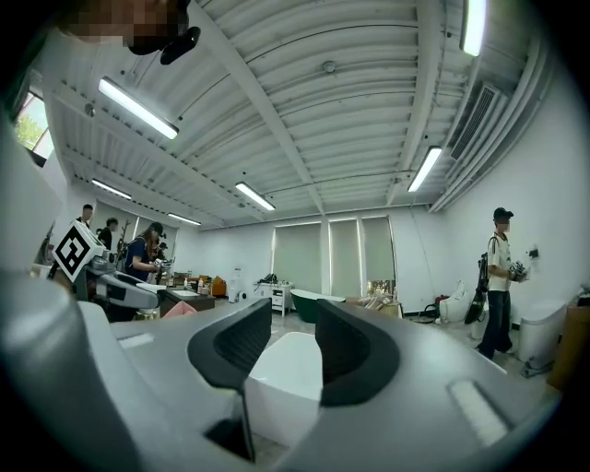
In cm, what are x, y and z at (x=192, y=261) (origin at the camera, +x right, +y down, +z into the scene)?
(-394.4, 120.4, 474.5)

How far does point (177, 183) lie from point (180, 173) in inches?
30.28

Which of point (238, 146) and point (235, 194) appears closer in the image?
point (238, 146)

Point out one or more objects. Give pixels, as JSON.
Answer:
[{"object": "bathtub", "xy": [282, 369]}]

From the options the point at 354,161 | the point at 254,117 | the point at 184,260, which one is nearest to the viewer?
the point at 254,117

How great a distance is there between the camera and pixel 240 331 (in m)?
0.065

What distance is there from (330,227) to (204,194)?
3.851 m

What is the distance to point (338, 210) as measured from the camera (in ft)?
13.056

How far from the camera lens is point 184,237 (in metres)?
4.696

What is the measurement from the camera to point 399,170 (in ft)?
7.812

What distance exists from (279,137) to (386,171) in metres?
2.407

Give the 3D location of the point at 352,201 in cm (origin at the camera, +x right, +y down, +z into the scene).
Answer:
(177.7, -87.1, 388.4)

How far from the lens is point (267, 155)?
2.399 meters

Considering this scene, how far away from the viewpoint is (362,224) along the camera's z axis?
149.94 inches

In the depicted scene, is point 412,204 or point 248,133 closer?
point 248,133

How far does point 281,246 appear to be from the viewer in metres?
4.406

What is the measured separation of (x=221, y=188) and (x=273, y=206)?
4.714ft

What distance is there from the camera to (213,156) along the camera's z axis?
2.311 meters
